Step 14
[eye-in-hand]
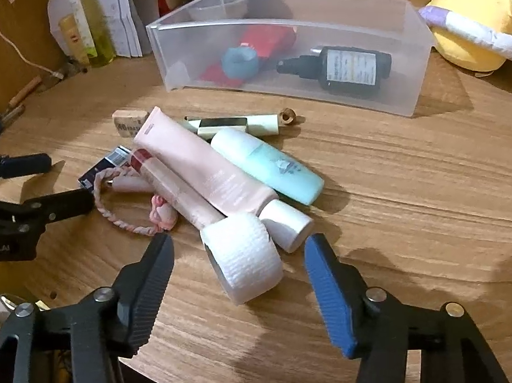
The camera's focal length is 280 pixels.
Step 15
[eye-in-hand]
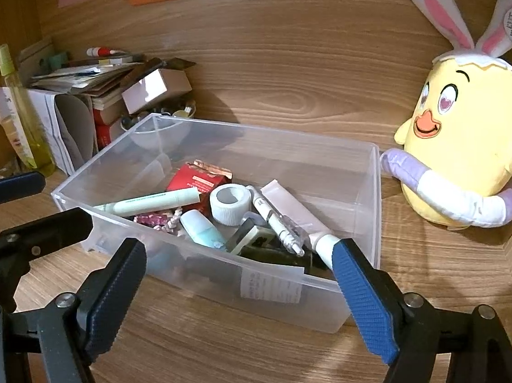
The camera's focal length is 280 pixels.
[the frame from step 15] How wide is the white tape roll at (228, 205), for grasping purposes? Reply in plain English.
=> The span of the white tape roll at (228, 205) from edge to edge is 39 mm.
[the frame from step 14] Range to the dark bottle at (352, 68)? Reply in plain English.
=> The dark bottle at (352, 68) has a depth from the camera of 203 mm.
